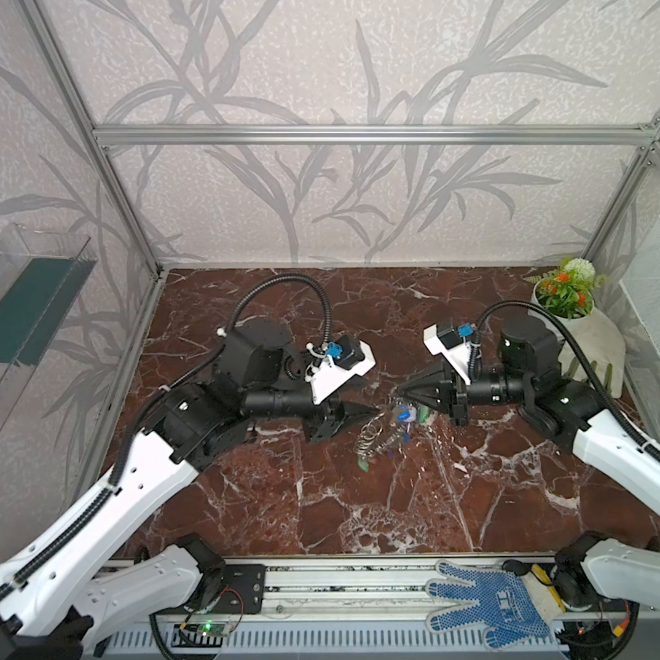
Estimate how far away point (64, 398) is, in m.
0.906
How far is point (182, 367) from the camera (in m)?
1.039
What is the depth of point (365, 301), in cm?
117.5
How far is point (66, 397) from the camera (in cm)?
91.2
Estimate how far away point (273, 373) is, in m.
0.524
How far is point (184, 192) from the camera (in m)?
1.100
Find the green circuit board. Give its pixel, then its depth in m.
(211, 628), 0.717 m
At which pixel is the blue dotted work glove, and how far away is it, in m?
(524, 609), 0.718 m
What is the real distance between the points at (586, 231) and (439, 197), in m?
0.422
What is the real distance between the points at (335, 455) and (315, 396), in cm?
38.6
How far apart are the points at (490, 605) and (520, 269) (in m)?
0.807
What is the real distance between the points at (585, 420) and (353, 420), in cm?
28.8
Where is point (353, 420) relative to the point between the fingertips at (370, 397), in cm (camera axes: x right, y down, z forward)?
-2.5, 2.5, -3.0
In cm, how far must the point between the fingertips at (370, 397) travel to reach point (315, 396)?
10.2
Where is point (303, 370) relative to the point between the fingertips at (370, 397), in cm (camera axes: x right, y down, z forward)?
-9.3, -4.2, -2.3
